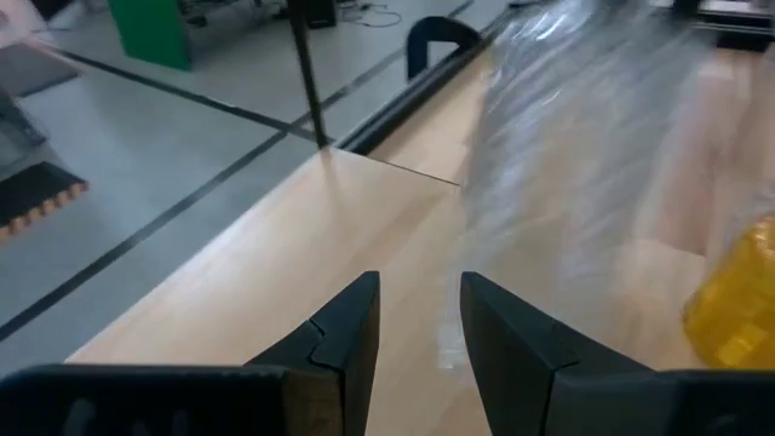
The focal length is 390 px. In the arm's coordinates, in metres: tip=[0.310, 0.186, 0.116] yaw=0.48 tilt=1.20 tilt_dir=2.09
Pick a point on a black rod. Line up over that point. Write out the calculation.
Black rod: at (310, 80)
Going straight down, the gripper lands at: (433, 413)
Gap right in the picture ~ -0.069 m
Gap up in the picture ~ 0.202 m
Picture right, in the arm's axes = (cos(yaw), sin(yaw)) = (cos(0.48), sin(0.48)) = (0.887, 0.462)
Picture up, in the arm's axes = (-sin(yaw), cos(yaw)) = (-0.462, 0.887)
Move = gap right * picture right + gap up * picture up = -0.069 * (0.887, 0.462) + 0.202 * (-0.462, 0.887) = (-0.155, 0.147) m
New position = tip + move = (0.310, 0.186) + (-0.155, 0.147) = (0.155, 0.333) m
Length of the move = sqrt((-0.155)**2 + 0.147**2) = 0.214 m
Lined up before moving (within 0.02 m)? 0.214 >= 0.02, so no
